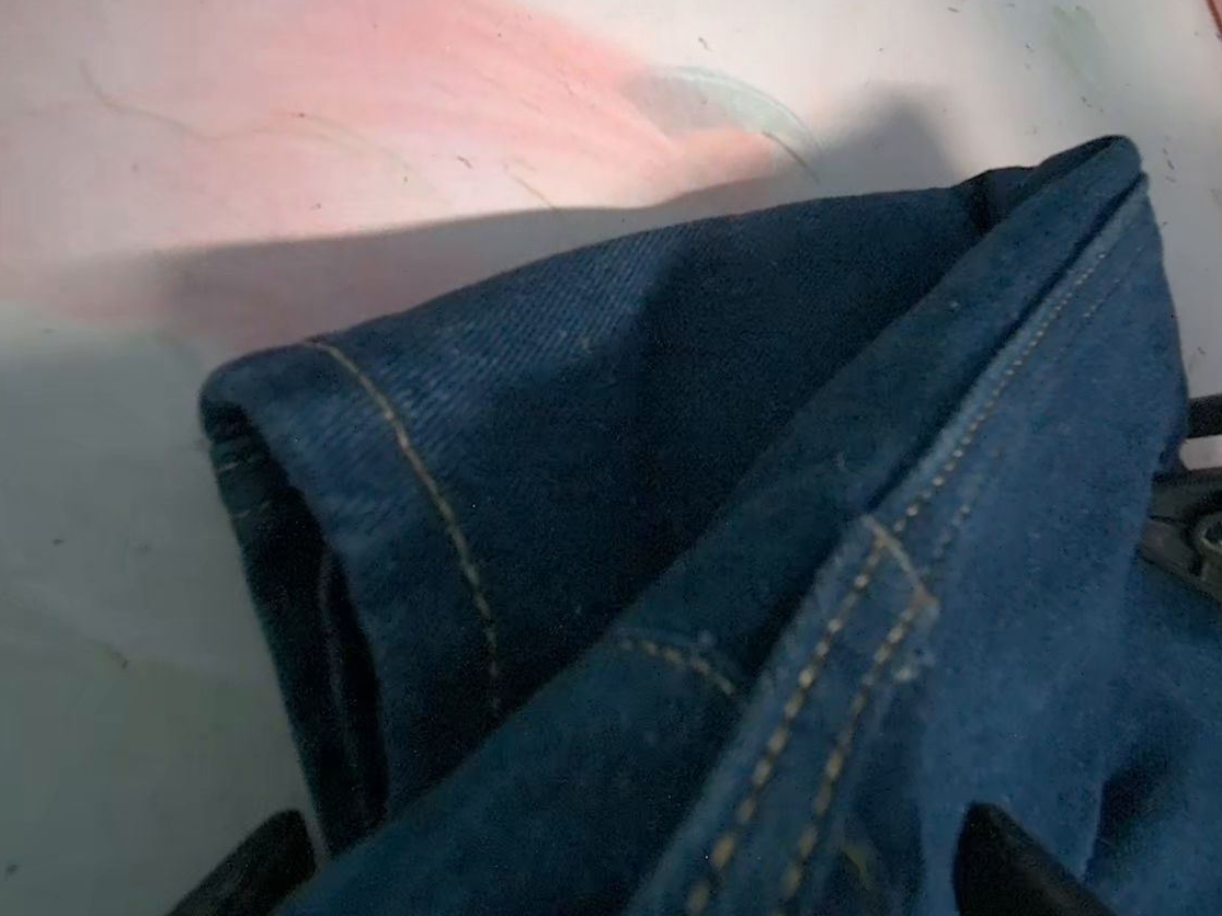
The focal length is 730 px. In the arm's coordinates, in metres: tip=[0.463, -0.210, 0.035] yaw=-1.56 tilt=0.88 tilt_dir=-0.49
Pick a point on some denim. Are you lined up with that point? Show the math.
Denim: at (703, 434)
Where the gripper would land if it went straight down: (535, 800)
Offset right in the image ~ 0.026 m
Offset up in the image ~ 0.057 m
Image right, in the arm's axes = (cos(yaw), sin(yaw)) = (cos(-1.56), sin(-1.56)) = (0.011, -1.000)
Image up, in the arm's axes = (-sin(yaw), cos(yaw)) = (1.000, 0.011)
Move = offset right * image right + offset up * image up = 0.026 * (0.011, -1.000) + 0.057 * (1.000, 0.011) = (0.057, -0.025) m
Target = tip + move = (0.463, -0.210) + (0.057, -0.025) = (0.520, -0.235) m
Distance to move = sqrt(0.057**2 + (-0.025)**2) = 0.062 m
Lined up (within 0.02 m)? 0.062 >= 0.02, so no
